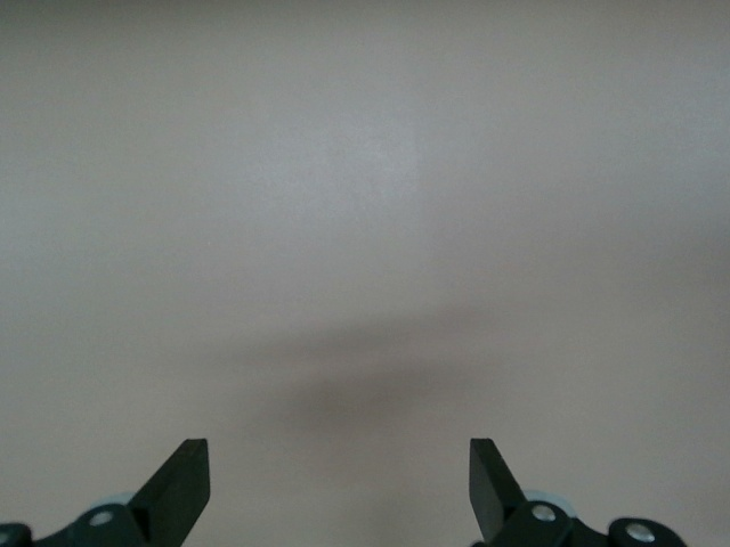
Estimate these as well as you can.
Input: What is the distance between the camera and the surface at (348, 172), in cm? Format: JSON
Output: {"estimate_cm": 55.0}
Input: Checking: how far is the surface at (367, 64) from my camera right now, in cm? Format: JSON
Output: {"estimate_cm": 53.8}
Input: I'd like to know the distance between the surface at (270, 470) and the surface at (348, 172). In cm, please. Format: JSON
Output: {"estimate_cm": 40.1}
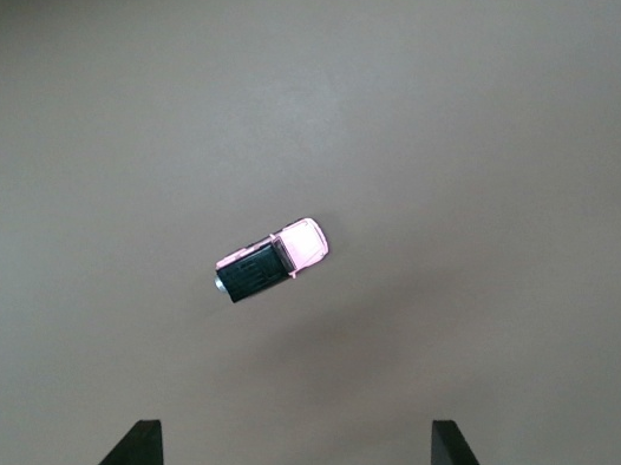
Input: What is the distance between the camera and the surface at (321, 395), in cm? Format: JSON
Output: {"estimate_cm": 56.5}
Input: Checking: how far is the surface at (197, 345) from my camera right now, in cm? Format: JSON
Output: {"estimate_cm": 56.2}
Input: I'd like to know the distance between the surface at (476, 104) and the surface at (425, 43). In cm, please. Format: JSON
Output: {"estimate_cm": 8.9}
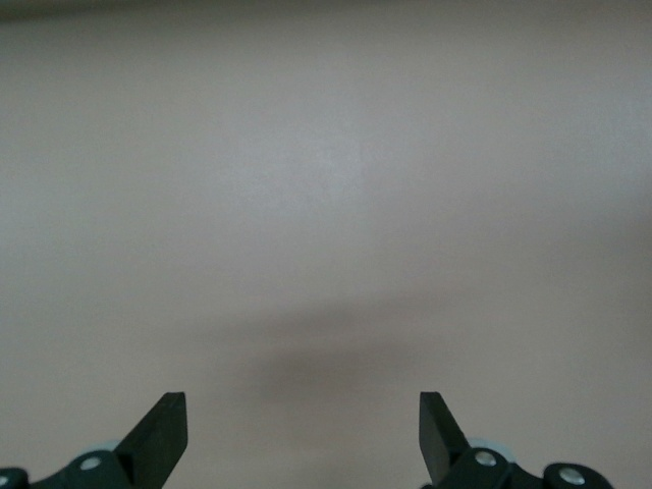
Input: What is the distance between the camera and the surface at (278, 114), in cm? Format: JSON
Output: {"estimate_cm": 57.2}
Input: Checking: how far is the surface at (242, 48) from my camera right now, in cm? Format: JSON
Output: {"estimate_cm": 56.6}
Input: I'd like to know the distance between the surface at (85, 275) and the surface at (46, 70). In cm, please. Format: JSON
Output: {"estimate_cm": 29.8}
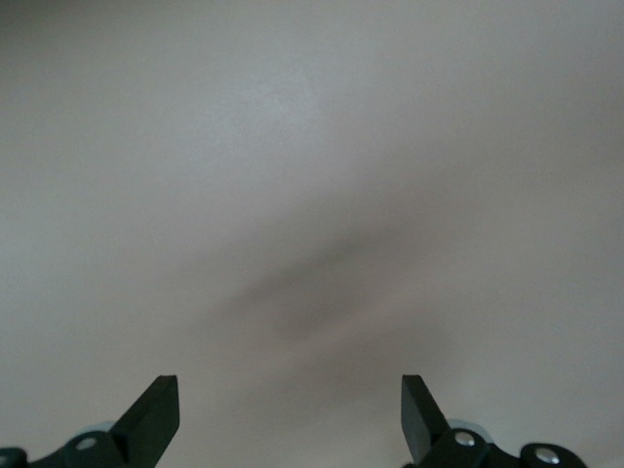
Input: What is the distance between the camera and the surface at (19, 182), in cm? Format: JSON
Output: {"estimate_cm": 47.5}
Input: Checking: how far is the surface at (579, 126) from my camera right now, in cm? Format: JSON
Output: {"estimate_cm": 49.8}
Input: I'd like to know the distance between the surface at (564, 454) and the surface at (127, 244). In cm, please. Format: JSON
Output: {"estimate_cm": 51.4}
